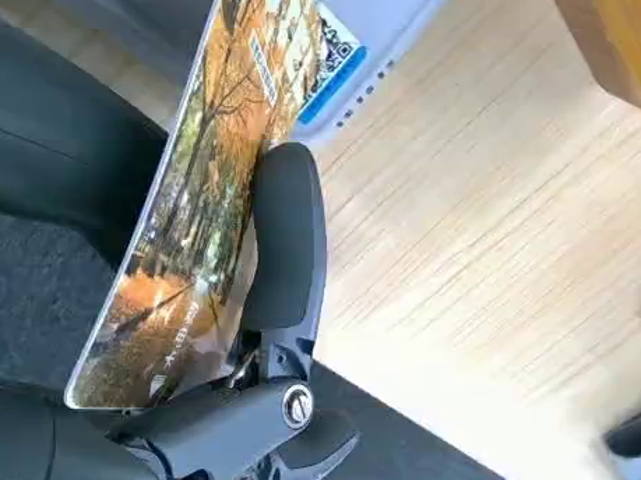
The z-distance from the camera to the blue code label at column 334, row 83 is 15 cm.
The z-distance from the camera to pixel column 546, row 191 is 24 cm.
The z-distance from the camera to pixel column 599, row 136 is 24 cm.
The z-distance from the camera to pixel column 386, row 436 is 175 cm.
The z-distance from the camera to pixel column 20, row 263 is 97 cm.
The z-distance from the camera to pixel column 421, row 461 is 192 cm.
